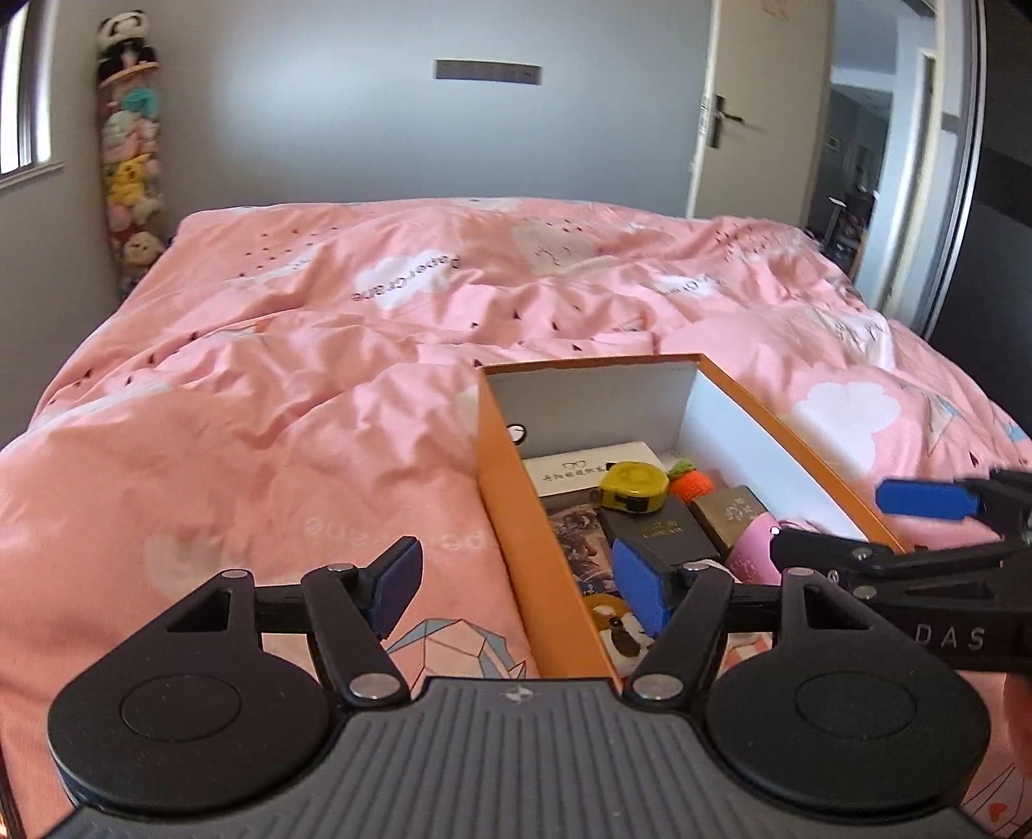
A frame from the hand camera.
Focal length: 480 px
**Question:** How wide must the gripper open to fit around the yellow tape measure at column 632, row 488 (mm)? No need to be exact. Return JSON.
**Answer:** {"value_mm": 52}

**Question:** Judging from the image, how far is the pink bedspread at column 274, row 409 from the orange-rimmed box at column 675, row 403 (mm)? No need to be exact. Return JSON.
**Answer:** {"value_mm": 386}

